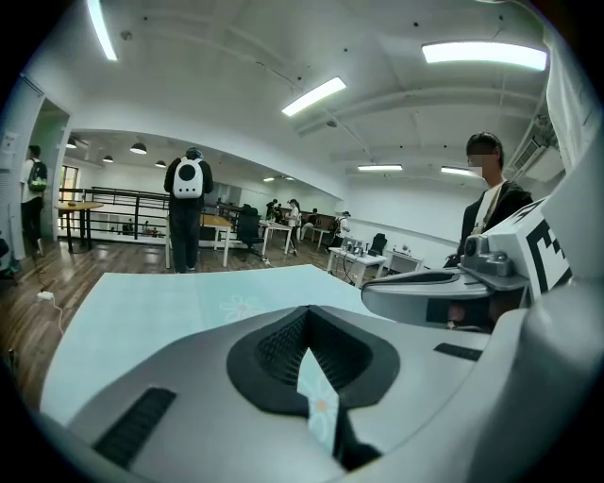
Input: Is the point at (x=349, y=127) nearer to the camera than the point at (x=374, y=218), or the other way round?
Output: the point at (x=349, y=127)
Input: Is the point at (x=199, y=145) nearer to the camera than the point at (x=351, y=127), or the other way round?
Output: the point at (x=199, y=145)
Input: Is the point at (x=378, y=259) nearer to the camera than the point at (x=273, y=115), or the other way round?
Output: the point at (x=378, y=259)
Input: Check whether the distance from the camera to the point at (x=246, y=262) is below 4ft.
Output: no
Input: From the point at (x=378, y=259), how far is the point at (x=349, y=127)? I need it in feet. A rough figure will do.
Output: 10ft
Input: Distance, the point at (x=374, y=218) to the point at (x=246, y=262)? I need it in feet. A rough figure will do.
Output: 14ft
Input: Using depth, how far is the point at (x=199, y=145) from the point at (x=273, y=115)? I need it in feet. A rough figure will do.
Output: 6ft
